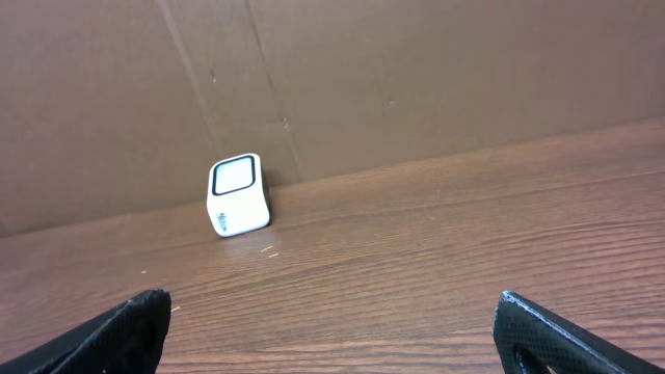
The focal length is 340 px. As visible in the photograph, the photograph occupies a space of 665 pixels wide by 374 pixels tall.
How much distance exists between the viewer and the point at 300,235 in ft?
1.606

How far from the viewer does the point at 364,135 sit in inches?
24.10

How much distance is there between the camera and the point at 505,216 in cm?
41.5

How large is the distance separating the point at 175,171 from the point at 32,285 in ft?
0.967

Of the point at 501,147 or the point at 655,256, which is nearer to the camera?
the point at 655,256

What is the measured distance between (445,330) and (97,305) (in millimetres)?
448

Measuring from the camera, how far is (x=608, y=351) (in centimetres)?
6.1

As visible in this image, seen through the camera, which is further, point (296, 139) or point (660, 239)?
point (296, 139)

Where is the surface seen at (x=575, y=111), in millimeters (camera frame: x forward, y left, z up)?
(554, -408, 122)

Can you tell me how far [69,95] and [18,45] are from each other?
0.109 metres

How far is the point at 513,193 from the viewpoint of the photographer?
455mm

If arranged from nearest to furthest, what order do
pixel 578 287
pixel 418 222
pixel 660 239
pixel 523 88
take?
pixel 578 287 < pixel 660 239 < pixel 418 222 < pixel 523 88

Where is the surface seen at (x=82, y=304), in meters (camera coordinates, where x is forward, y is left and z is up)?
(0.464, 0.343, -0.166)

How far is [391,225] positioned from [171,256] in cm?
34.4

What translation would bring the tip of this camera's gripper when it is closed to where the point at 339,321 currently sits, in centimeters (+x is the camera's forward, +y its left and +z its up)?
(23.6, -1.0, -9.9)

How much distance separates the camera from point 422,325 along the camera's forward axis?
0.998 ft

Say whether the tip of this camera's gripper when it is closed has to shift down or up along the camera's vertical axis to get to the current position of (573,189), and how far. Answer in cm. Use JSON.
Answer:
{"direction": "up", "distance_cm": 3.0}

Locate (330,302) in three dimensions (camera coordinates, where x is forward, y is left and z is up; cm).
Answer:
(35.6, -0.2, -12.4)

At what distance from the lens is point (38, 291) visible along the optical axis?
530 mm

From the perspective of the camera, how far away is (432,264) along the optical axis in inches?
14.61

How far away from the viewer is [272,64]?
22.60 inches

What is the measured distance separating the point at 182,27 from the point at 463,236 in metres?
0.546

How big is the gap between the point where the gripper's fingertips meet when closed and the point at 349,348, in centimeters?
23.6

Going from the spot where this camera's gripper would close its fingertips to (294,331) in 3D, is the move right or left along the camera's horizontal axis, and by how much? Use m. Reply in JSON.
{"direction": "left", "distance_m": 0.034}

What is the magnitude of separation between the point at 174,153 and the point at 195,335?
16.53 inches

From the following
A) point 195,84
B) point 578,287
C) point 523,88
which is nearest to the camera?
point 578,287

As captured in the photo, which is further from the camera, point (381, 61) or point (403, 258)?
point (381, 61)
